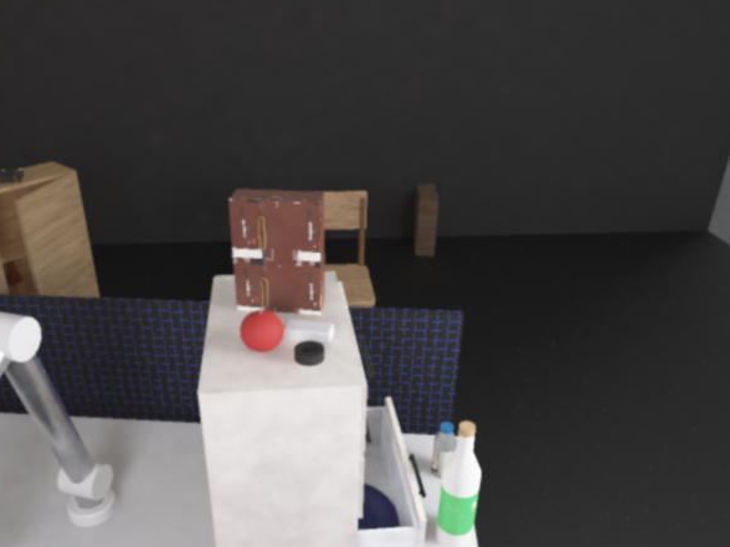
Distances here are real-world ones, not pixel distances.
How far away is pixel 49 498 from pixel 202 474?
13.96 inches

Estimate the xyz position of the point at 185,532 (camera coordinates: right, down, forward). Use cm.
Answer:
(-39.2, 56.8, 138.2)

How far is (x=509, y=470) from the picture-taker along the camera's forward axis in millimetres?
2683

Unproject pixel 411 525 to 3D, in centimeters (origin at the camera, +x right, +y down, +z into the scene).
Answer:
(9.2, 50.1, 128.6)

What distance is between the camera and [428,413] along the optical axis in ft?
6.42

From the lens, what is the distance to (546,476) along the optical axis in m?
2.66

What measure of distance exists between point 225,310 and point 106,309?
2.387 feet

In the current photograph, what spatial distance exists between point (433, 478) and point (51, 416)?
87.6 centimetres

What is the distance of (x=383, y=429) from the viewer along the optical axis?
62.89 inches

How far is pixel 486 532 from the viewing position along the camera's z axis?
238.3cm

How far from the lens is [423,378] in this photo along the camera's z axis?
1902 mm

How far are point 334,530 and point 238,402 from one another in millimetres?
344

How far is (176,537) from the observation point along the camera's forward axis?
1369 mm

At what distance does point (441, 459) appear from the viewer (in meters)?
1.54

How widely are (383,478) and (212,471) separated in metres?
0.56

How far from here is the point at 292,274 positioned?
4.038 ft

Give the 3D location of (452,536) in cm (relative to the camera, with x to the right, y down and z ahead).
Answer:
(18.3, 55.3, 136.3)
